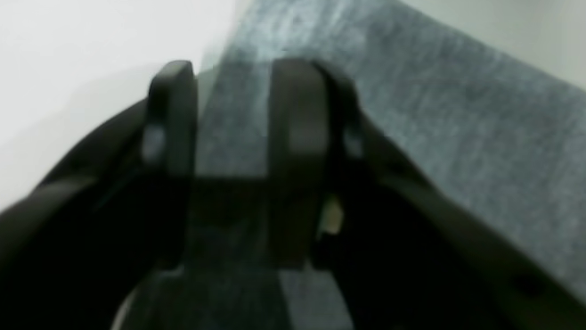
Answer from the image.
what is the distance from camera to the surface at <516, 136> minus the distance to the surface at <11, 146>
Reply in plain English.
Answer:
by 3.7 centimetres
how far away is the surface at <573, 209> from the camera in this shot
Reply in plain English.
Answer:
15.9 centimetres or so.
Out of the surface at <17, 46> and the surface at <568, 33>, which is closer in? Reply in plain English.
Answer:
The surface at <17, 46> is closer.
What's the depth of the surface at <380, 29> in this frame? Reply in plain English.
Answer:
Looks like 13.7 centimetres.
